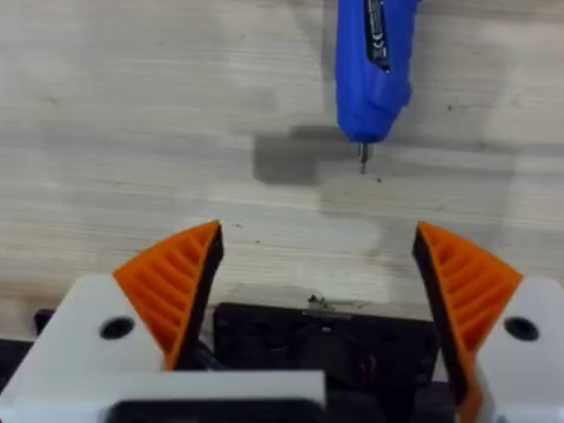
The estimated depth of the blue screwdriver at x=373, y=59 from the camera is 24 centimetres.
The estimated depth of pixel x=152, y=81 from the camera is 31 centimetres.
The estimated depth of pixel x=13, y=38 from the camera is 31 centimetres.
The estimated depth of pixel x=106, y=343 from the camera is 11 centimetres.
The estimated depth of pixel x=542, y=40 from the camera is 27 centimetres.
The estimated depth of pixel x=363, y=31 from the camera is 24 centimetres.
